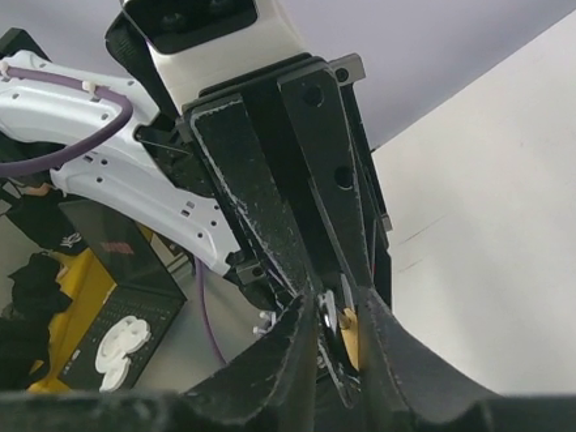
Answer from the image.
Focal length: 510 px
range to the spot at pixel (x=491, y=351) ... 43.6 cm.
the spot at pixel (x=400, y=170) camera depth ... 69.2 cm.
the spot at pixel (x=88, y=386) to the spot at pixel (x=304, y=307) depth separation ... 75.2 cm.
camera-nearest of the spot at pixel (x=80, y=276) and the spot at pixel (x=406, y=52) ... The spot at pixel (x=406, y=52).
